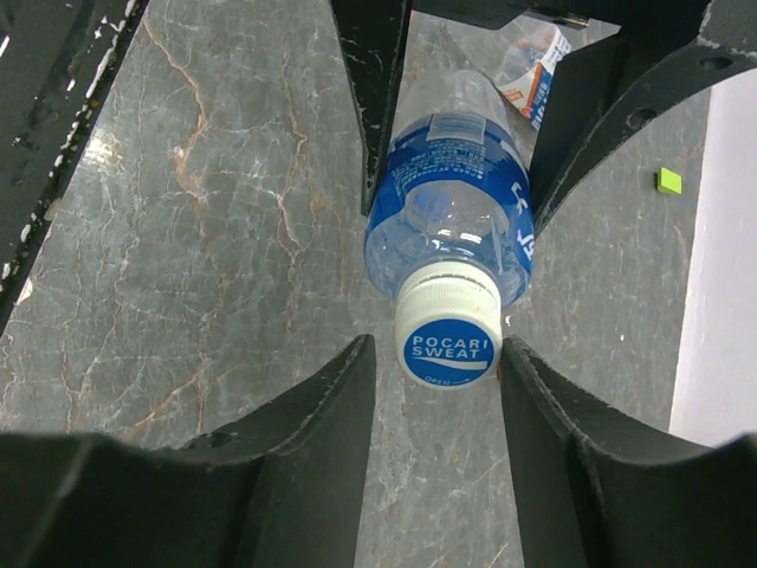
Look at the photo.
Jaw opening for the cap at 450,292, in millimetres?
28 mm
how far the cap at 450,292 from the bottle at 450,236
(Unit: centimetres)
2.8 cm
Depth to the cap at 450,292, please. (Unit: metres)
0.137 m
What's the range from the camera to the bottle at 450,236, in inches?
6.2 in
